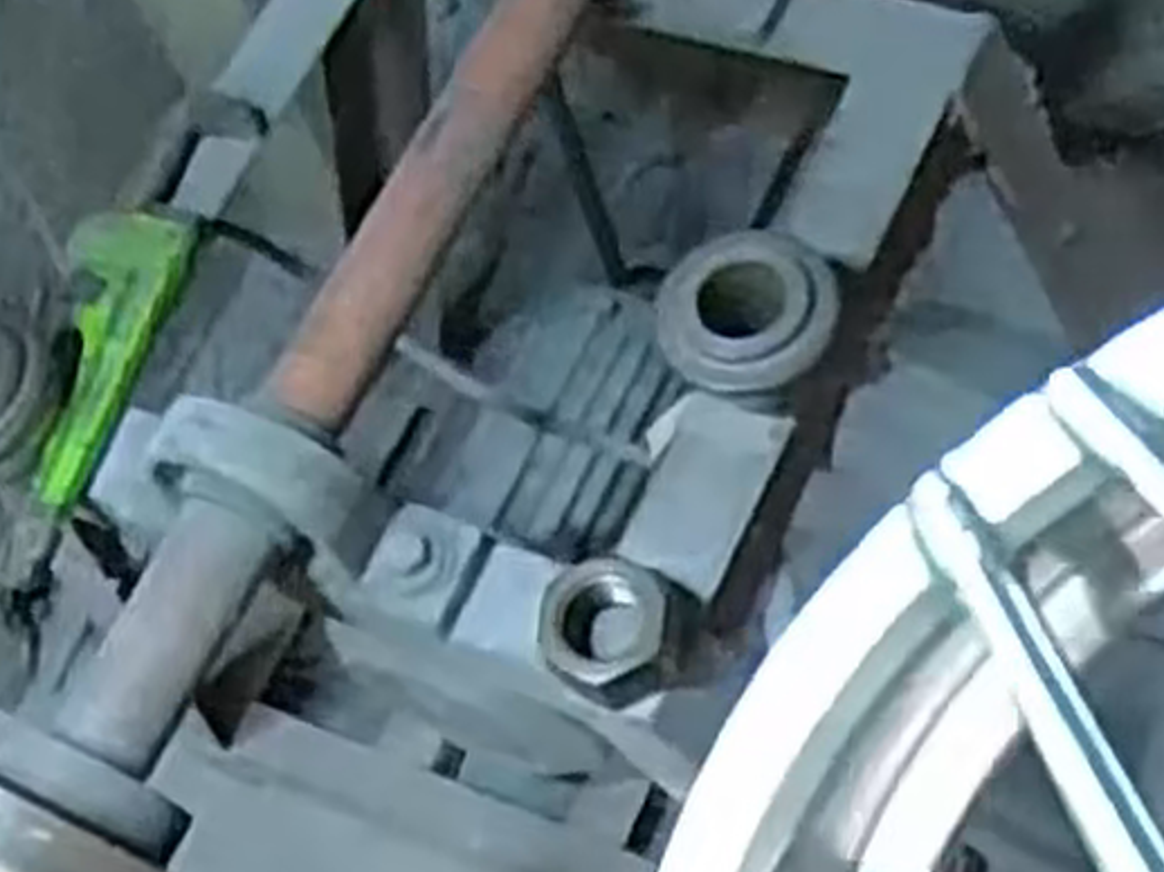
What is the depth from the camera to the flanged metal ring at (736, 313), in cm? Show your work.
Edges: (654, 309), (841, 309)
True span parallel to the image plane ≈ 7.7 cm
Apparent span = 841 - 654 = 187 px
Focal length ≈ 1770 px
Distance = focal length · true span / apparent span = 1770 · 7.7 / 187 = 72.9 cm
